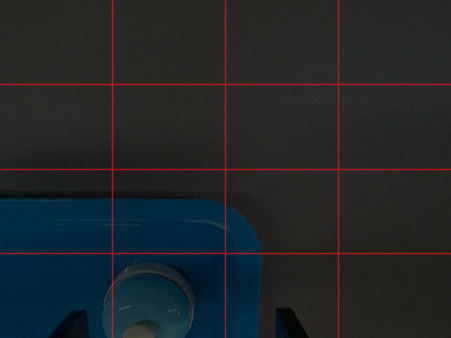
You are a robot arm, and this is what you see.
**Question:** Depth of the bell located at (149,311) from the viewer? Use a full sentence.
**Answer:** Along the camera's viewing axis, the bell located at (149,311) is 19.8 centimetres out.

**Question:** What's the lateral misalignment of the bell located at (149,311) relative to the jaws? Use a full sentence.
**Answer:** I need to move sideways to line up with the bell located at (149,311), and the move is 2.2 centimetres to the left.

